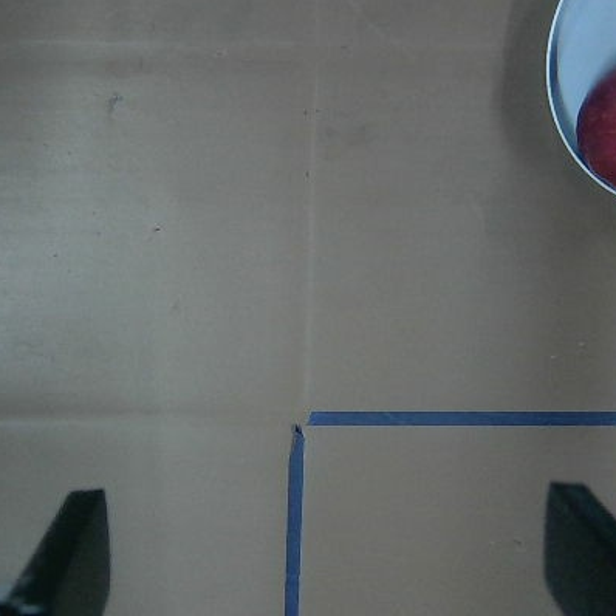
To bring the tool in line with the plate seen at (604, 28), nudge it right.
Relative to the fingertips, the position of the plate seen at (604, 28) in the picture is higher.
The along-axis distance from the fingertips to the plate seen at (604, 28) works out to 28.4 centimeters.
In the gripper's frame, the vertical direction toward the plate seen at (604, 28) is up.
